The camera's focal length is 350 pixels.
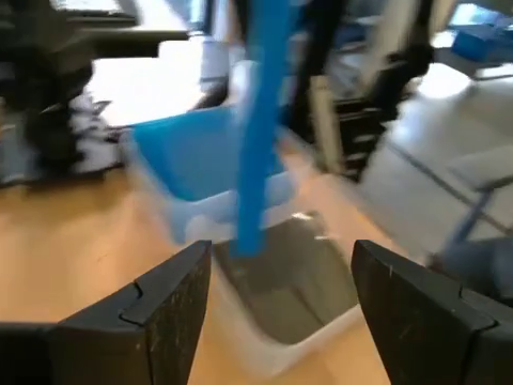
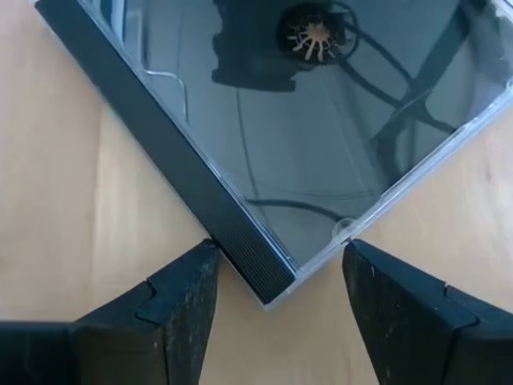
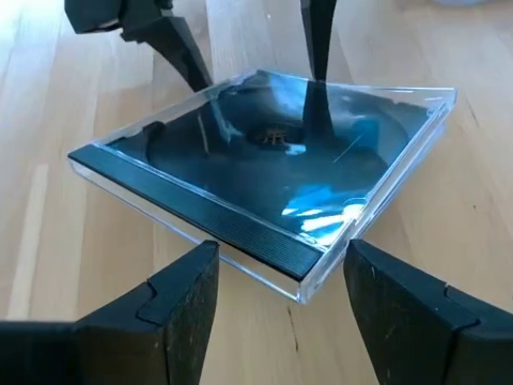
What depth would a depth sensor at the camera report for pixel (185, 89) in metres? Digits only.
0.255
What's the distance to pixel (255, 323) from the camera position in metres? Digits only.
0.174
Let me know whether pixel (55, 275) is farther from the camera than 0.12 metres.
Yes
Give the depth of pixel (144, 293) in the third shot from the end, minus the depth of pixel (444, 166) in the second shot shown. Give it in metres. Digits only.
-0.057
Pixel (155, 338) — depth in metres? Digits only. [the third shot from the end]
0.062
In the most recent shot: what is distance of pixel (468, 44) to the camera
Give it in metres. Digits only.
0.231
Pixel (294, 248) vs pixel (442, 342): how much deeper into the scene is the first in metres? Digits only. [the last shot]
0.057
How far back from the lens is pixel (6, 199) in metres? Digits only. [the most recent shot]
0.236
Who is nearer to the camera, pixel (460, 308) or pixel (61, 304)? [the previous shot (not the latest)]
pixel (460, 308)
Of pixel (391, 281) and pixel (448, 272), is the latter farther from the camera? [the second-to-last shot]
Yes
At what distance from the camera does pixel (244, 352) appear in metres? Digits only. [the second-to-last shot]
0.101
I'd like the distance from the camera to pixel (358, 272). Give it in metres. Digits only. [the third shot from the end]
0.100
